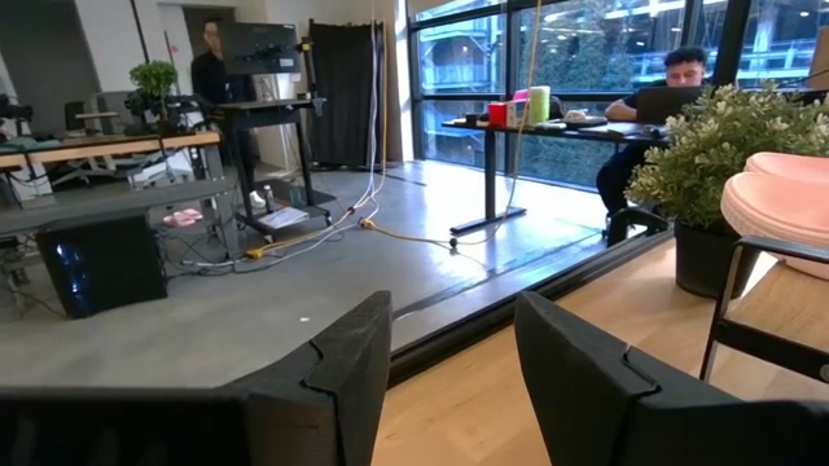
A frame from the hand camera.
> Which way is the potted plant seen at x=738, y=123 from the fingertips, left or right, and how far?
Right 0.294 m
> What's the along-axis gap between the gripper tips and the potted plant seen at x=738, y=123?
Roughly 0.313 m
> Would you say the end effector should go up or down, in its camera view, to point directly at the potted plant seen at x=738, y=123?
Up
